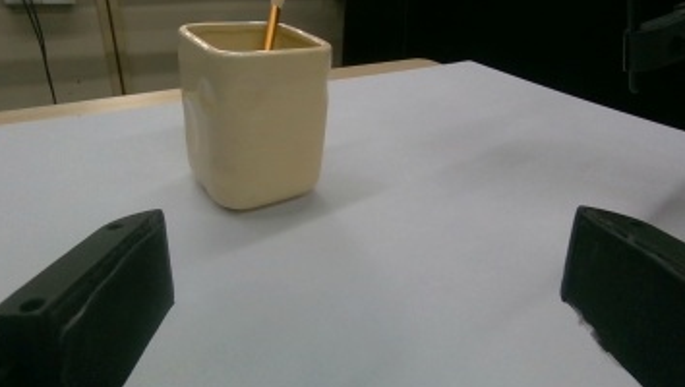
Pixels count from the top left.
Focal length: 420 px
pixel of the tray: not visible
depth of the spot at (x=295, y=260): 256 millimeters
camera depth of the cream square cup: 246 millimeters
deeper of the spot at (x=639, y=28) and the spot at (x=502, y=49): the spot at (x=502, y=49)
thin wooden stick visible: yes
